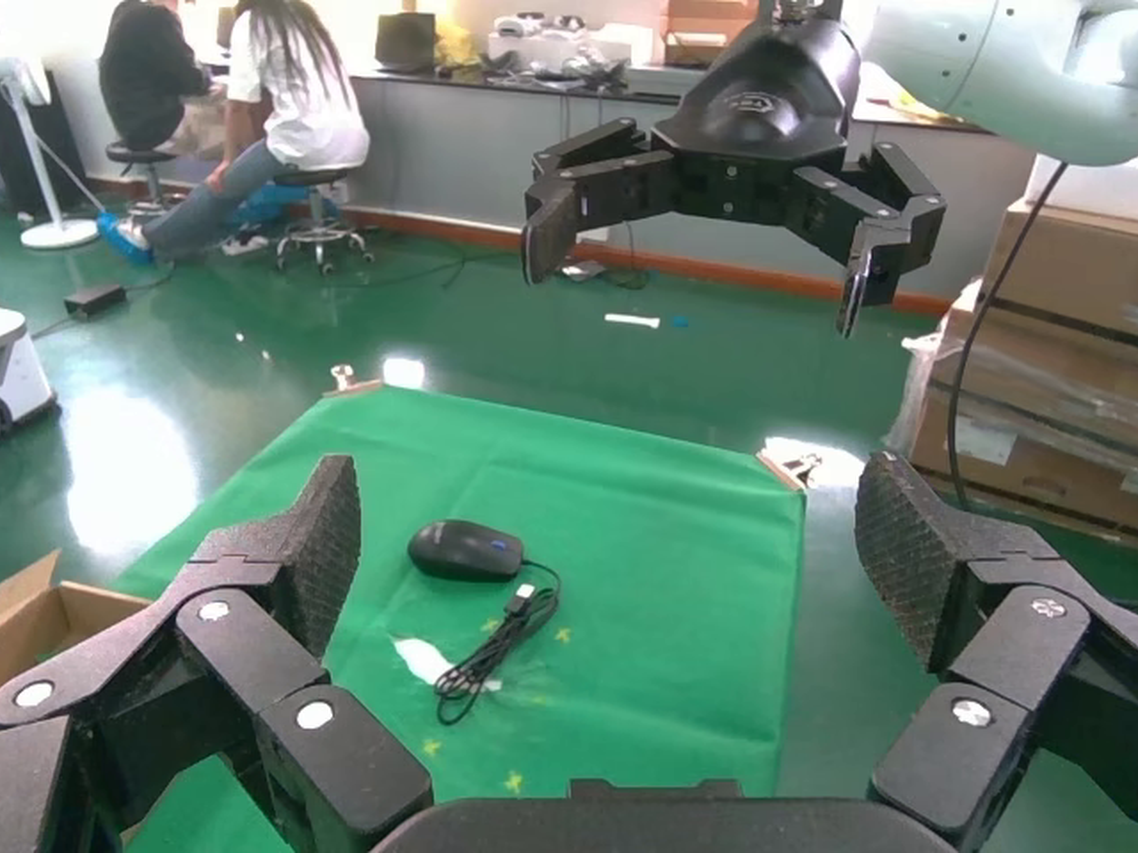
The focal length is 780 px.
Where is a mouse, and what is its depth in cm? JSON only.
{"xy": [457, 550], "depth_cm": 70.3}
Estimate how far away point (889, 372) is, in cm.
129.0
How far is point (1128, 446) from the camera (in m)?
0.83
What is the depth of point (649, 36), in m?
1.75
